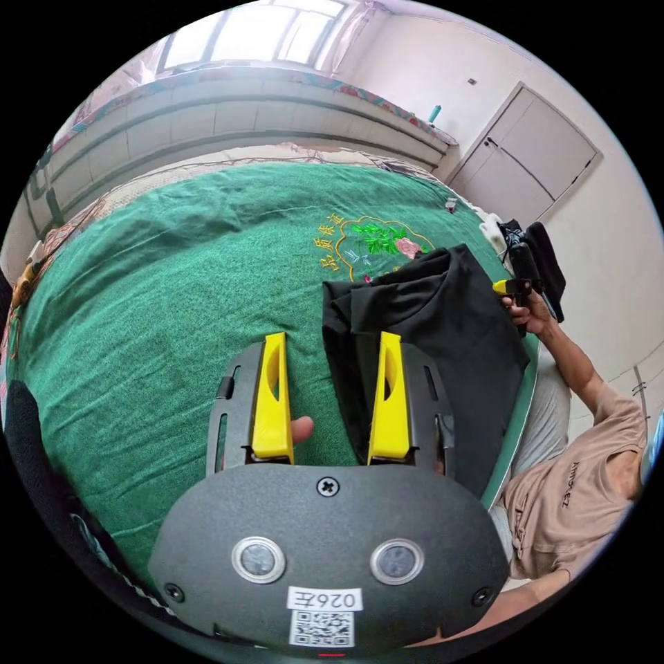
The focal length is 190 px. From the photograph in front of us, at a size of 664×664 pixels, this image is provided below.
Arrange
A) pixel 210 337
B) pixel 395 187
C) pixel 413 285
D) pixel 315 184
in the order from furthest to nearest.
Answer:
pixel 395 187 > pixel 315 184 > pixel 413 285 > pixel 210 337

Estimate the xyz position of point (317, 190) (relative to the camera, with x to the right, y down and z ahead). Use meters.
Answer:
(-0.037, -0.312, 0.341)

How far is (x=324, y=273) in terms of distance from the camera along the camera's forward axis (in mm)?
266

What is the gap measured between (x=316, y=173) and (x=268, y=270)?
1.112ft

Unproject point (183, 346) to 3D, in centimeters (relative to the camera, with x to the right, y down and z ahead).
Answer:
(-15.9, 0.8, 16.9)

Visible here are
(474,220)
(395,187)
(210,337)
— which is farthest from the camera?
(474,220)

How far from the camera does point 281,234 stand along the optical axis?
0.896 feet

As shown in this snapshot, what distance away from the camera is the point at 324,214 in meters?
0.324

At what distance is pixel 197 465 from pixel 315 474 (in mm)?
169

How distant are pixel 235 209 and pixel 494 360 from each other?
0.522 metres

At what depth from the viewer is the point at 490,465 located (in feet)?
0.628

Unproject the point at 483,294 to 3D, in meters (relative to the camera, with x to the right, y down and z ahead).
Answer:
(0.294, -0.087, 0.316)

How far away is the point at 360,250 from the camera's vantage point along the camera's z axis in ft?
1.030

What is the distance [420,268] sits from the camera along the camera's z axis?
0.936 ft

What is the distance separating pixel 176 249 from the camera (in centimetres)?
21.1

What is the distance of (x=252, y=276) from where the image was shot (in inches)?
8.84

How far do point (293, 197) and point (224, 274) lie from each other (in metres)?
0.220

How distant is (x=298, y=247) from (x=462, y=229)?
64.2 cm

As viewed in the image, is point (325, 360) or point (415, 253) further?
point (415, 253)

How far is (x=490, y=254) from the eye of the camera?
1.855ft

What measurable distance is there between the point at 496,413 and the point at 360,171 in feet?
2.252

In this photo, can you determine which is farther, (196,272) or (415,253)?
(415,253)

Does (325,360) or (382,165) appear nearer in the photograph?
(325,360)
